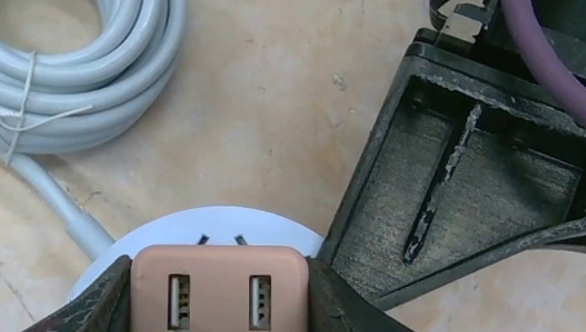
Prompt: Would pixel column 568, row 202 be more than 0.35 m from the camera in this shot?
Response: no

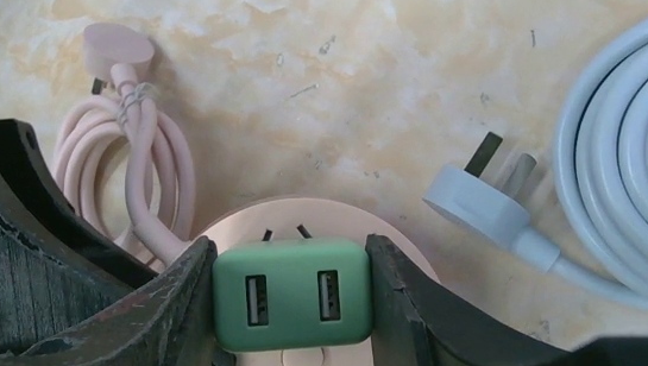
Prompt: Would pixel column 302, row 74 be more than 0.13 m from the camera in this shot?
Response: yes

